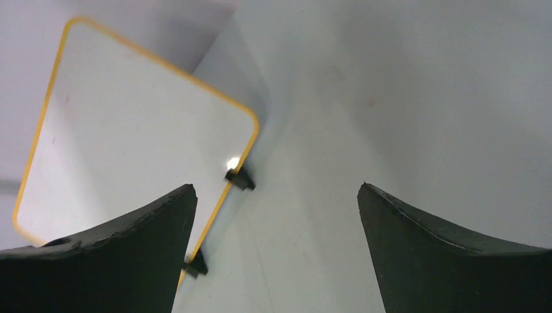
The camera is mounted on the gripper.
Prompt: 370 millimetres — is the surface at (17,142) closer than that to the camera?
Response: no

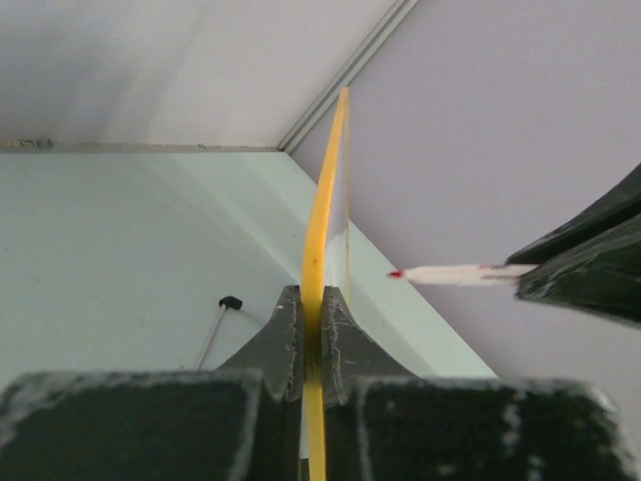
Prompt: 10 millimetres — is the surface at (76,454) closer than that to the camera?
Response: no

